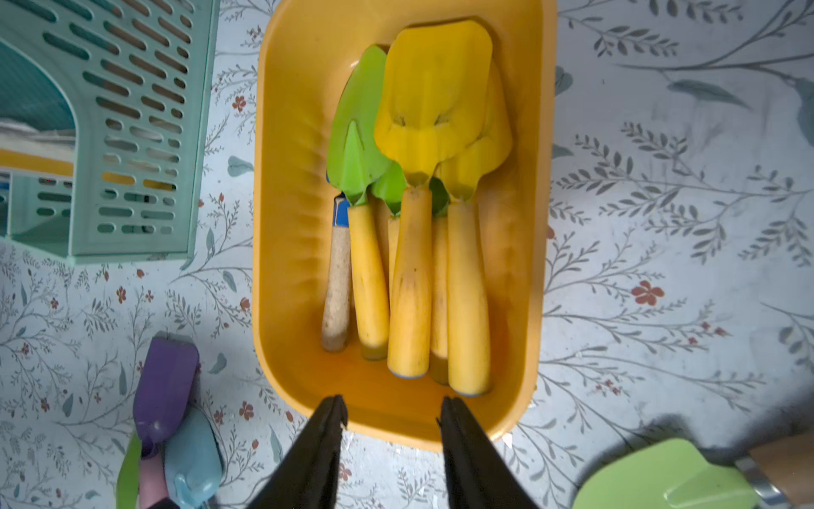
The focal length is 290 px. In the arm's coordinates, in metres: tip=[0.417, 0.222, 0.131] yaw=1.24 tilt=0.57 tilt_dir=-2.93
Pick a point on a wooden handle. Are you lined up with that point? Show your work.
Wooden handle: at (467, 311)
Where the gripper would land: (441, 337)
Offset right in the picture ≈ 0.018 m
Offset up in the picture ≈ 0.020 m
Picture right, in the arm's axes = (cos(yaw), sin(yaw)) = (cos(1.24), sin(1.24)) = (0.325, 0.946)
Picture up, in the arm's axes = (-sin(yaw), cos(yaw)) = (-0.946, 0.325)
Move = offset right × picture right + offset up × picture up = 0.018 × (0.325, 0.946) + 0.020 × (-0.946, 0.325) = (-0.013, 0.024) m
New position = tip + move = (0.417, 0.222) + (-0.013, 0.024) = (0.404, 0.246) m
Distance to move = √((-0.013)² + 0.024²) = 0.027 m
Lined up (within 0.02 m)? 0.027 ≥ 0.02, so no
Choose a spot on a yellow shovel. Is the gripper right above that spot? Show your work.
Yellow shovel: at (436, 68)
Where the gripper would land: (441, 337)
Offset right in the picture ≈ 0.001 m
Offset up in the picture ≈ 0.149 m
Picture right, in the arm's axes = (cos(yaw), sin(yaw)) = (cos(1.24), sin(1.24)) = (0.325, 0.946)
Picture up, in the arm's axes = (-sin(yaw), cos(yaw)) = (-0.946, 0.325)
Move = offset right × picture right + offset up × picture up = 0.001 × (0.325, 0.946) + 0.149 × (-0.946, 0.325) = (-0.141, 0.049) m
New position = tip + move = (0.417, 0.222) + (-0.141, 0.049) = (0.276, 0.271) m
Distance to move = √((-0.141)² + 0.049²) = 0.149 m
Lined up (within 0.02 m)? 0.149 ≥ 0.02, so no
